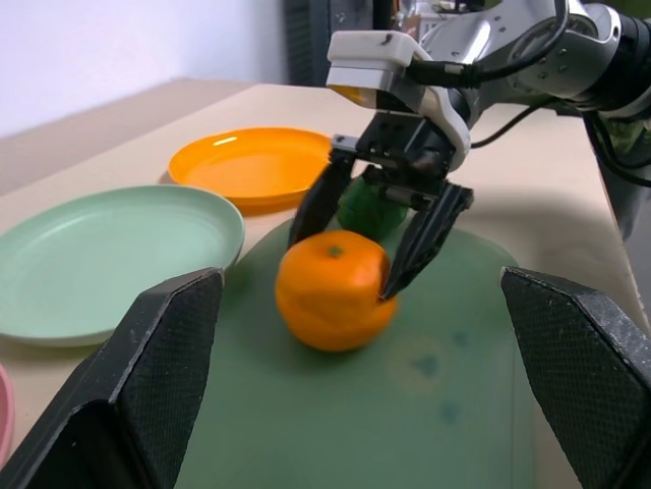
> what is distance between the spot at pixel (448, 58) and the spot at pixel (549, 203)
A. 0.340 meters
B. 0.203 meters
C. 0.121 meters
B
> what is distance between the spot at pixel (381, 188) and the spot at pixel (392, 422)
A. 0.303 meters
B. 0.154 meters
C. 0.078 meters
B
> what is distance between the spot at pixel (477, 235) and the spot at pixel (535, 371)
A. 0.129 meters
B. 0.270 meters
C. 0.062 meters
B
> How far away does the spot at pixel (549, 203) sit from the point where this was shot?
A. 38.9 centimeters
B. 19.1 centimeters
A
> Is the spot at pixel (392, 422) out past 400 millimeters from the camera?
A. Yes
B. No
B
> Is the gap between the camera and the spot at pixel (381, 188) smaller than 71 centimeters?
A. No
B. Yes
B
